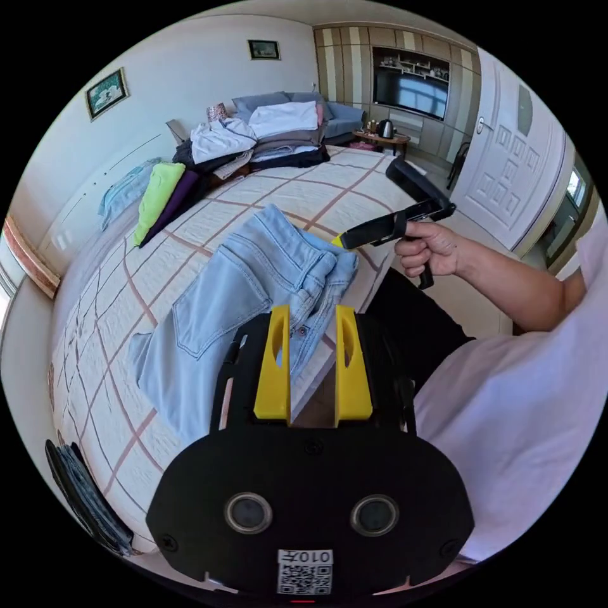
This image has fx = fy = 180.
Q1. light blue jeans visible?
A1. Yep

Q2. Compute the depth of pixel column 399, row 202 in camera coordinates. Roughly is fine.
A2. About 482 millimetres

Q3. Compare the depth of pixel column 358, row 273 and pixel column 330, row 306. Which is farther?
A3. Pixel column 358, row 273

